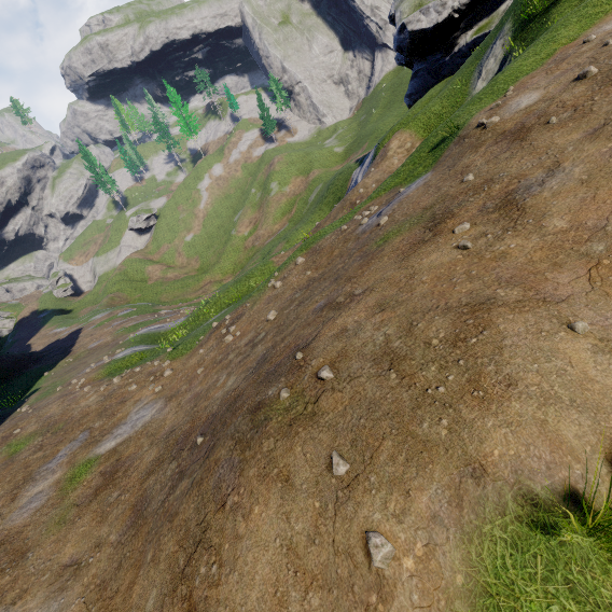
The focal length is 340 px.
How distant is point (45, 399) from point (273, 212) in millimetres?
48174

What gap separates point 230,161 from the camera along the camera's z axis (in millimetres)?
77771

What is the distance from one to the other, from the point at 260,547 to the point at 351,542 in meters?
1.07

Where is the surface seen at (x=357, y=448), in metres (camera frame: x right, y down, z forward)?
(0.53, 1.48, 3.49)

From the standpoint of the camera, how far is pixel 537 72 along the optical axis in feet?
32.5

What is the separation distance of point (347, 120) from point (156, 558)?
81010 millimetres

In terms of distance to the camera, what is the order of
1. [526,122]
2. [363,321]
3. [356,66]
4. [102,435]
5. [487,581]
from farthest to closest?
[356,66]
[102,435]
[526,122]
[363,321]
[487,581]

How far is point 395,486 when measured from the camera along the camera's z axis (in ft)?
10.1

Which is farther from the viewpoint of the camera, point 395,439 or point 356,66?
point 356,66

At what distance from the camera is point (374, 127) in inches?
2162

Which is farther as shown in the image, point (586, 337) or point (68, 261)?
point (68, 261)

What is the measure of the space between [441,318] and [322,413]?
188 centimetres

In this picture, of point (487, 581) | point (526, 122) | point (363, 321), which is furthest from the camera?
point (526, 122)

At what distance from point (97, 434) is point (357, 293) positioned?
895 cm

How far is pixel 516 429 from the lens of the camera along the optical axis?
289 cm

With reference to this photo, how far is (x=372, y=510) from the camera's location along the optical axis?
3.05m

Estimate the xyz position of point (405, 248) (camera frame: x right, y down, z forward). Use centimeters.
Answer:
(195, -111, 678)

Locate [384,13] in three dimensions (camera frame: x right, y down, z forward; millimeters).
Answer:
(14697, -54711, 66891)

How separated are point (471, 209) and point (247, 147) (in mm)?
80684

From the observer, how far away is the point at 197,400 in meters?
8.29

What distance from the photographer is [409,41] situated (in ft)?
81.5

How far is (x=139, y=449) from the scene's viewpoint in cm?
818

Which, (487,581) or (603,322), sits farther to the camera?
(603,322)
